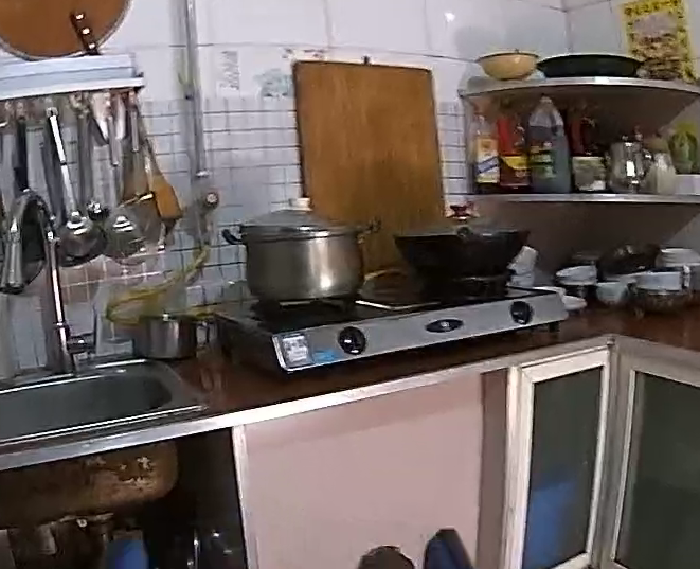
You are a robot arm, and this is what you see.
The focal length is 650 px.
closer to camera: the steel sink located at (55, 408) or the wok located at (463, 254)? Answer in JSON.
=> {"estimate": "steel sink"}
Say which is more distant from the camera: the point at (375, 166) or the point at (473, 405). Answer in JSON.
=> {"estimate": "point at (375, 166)"}
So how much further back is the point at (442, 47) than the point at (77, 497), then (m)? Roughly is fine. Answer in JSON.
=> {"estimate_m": 0.9}
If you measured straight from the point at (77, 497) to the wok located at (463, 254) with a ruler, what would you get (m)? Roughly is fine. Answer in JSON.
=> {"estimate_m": 0.9}
